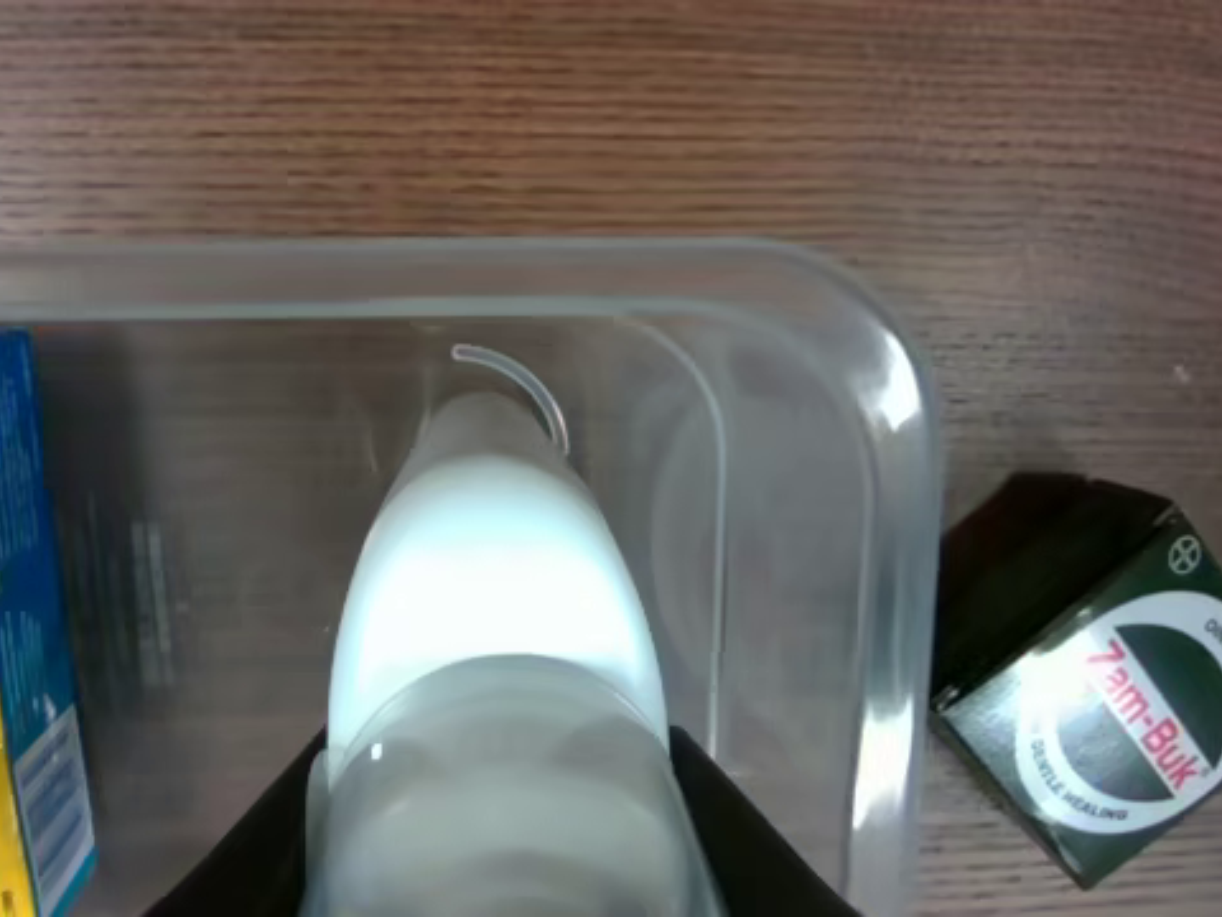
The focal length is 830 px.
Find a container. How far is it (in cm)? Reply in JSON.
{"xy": [245, 360], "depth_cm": 16.3}
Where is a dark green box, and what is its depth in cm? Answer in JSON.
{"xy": [1118, 699], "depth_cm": 16.7}
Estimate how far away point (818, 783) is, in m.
0.19
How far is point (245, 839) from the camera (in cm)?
6.4
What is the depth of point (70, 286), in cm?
15.6
